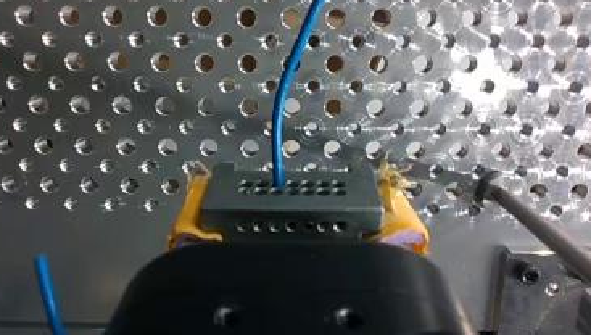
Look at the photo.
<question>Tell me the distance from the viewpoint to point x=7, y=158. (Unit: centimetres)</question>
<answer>23.7 centimetres, roughly.</answer>
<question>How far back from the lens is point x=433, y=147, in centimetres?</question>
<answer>About 23.3 centimetres from the camera.</answer>
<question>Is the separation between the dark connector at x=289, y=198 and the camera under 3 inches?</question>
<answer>Nope.</answer>
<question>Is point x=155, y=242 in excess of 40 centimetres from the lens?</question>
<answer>Nope.</answer>
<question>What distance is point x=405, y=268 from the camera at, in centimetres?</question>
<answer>8.3 centimetres or so.</answer>
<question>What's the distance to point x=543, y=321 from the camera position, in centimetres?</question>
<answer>Roughly 25.3 centimetres.</answer>
